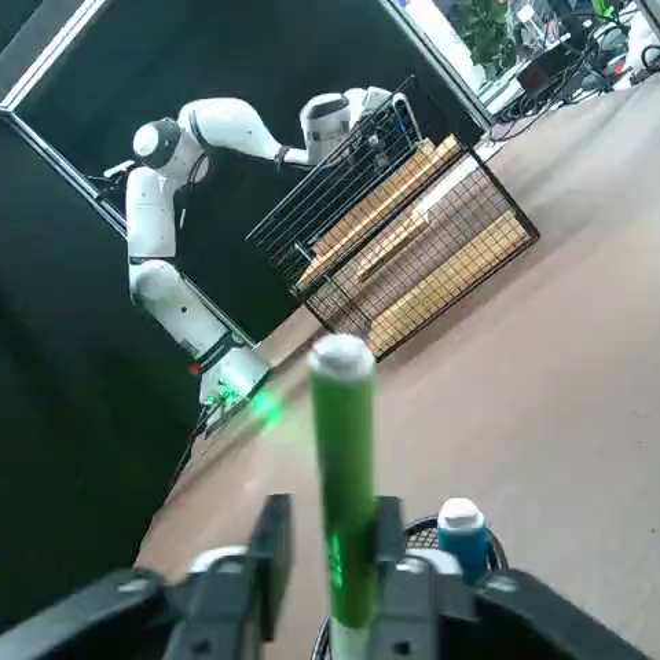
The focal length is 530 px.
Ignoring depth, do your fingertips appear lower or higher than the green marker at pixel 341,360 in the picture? lower
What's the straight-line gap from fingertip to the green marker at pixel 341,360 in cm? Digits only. 5.7
